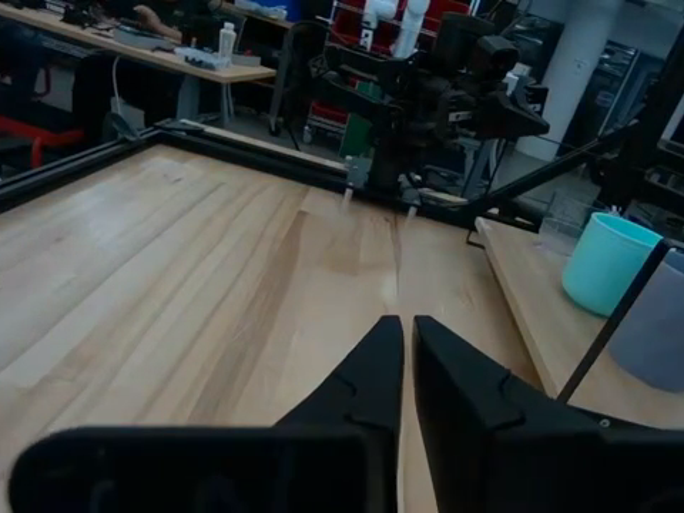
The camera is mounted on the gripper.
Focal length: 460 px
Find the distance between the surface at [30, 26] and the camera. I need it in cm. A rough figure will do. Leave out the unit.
183

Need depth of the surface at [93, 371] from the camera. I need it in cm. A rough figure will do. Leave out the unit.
31

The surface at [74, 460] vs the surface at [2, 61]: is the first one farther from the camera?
no

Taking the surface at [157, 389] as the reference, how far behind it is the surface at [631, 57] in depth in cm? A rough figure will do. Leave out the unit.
388

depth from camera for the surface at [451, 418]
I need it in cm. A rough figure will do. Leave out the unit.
8

